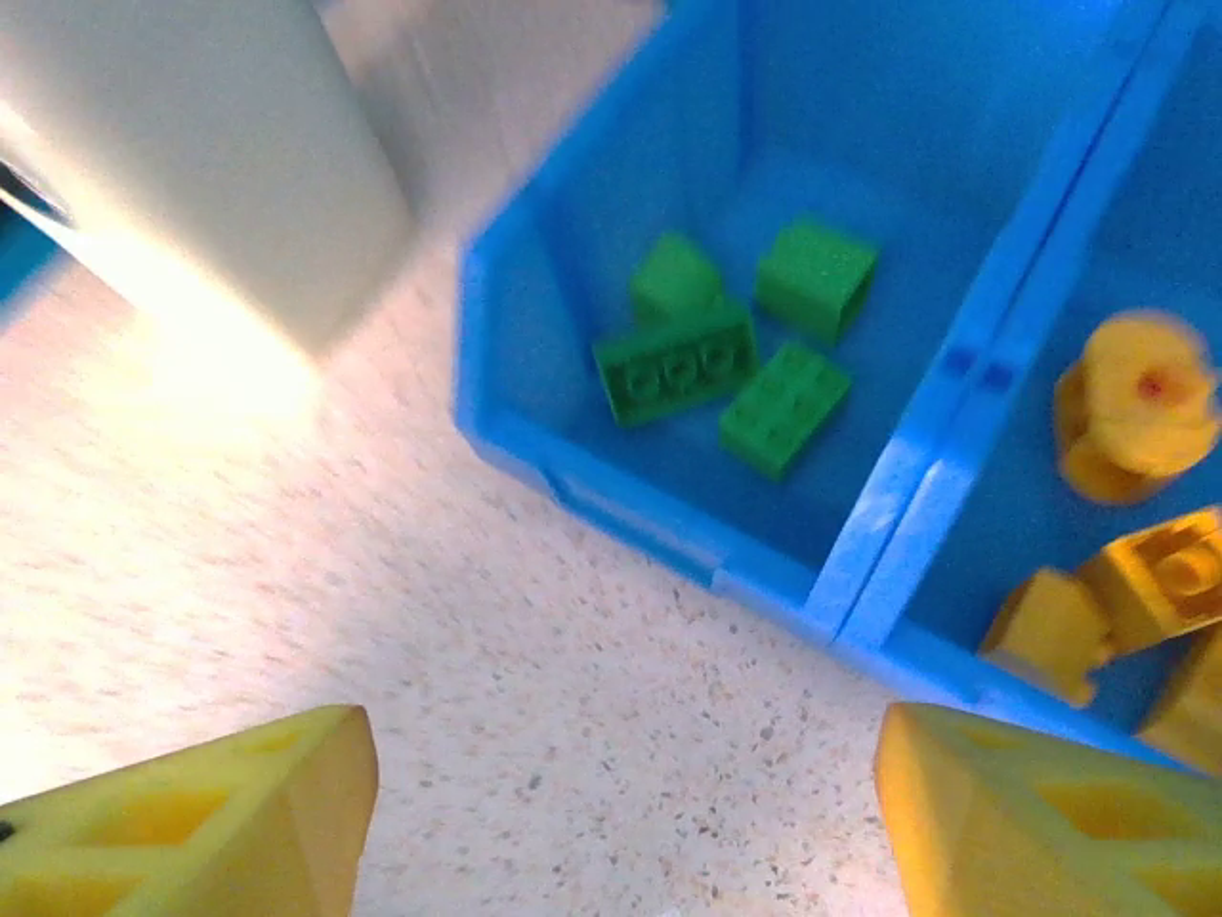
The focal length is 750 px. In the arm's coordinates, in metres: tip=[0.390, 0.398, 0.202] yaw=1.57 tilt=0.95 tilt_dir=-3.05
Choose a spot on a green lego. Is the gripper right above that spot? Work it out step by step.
Green lego: pixel (787, 402)
Where the gripper would land: (691, 817)
Error right in the picture ≈ 0.046 m
Error up in the picture ≈ 0.148 m
Picture right, in the arm's axes = (cos(yaw), sin(yaw)) = (cos(1.57), sin(1.57)) = (0.001, 1.000)
Picture up, in the arm's axes = (-sin(yaw), cos(yaw)) = (-1.000, 0.001)
Move = error right × picture right + error up × picture up = 0.046 × (0.001, 1.000) + 0.148 × (-1.000, 0.001) = (-0.148, 0.046) m
New position = tip + move = (0.390, 0.398) + (-0.148, 0.046) = (0.242, 0.444) m
Distance to move = √((-0.148)² + 0.046²) = 0.155 m
Lined up (within 0.02 m)? 0.155 ≥ 0.02, so no
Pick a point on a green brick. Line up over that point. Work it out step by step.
Green brick: pixel (659, 371)
Where the gripper would land: (691, 817)
Error right in the picture ≈ -0.003 m
Error up in the picture ≈ 0.163 m
Picture right, in the arm's axes = (cos(yaw), sin(yaw)) = (cos(1.57), sin(1.57)) = (0.001, 1.000)
Picture up, in the arm's axes = (-sin(yaw), cos(yaw)) = (-1.000, 0.001)
Move = error right × picture right + error up × picture up = -0.003 × (0.001, 1.000) + 0.163 × (-1.000, 0.001) = (-0.163, -0.003) m
New position = tip + move = (0.390, 0.398) + (-0.163, -0.003) = (0.227, 0.395) m
Distance to move = √((-0.163)² + (-0.003)²) = 0.163 m
Lined up before moving (within 0.02 m)? 0.163 ≥ 0.02, so no
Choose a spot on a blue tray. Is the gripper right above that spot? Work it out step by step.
Blue tray: pixel (930, 125)
Where the gripper would land: (691, 817)
Error right in the picture ≈ 0.121 m
Error up in the picture ≈ 0.272 m
Picture right, in the arm's axes = (cos(yaw), sin(yaw)) = (cos(1.57), sin(1.57)) = (0.001, 1.000)
Picture up, in the arm's axes = (-sin(yaw), cos(yaw)) = (-1.000, 0.001)
Move = error right × picture right + error up × picture up = 0.121 × (0.001, 1.000) + 0.272 × (-1.000, 0.001) = (-0.272, 0.121) m
New position = tip + move = (0.390, 0.398) + (-0.272, 0.121) = (0.118, 0.519) m
Distance to move = √((-0.272)² + 0.121²) = 0.298 m
Lined up (within 0.02 m)? 0.298 ≥ 0.02, so no
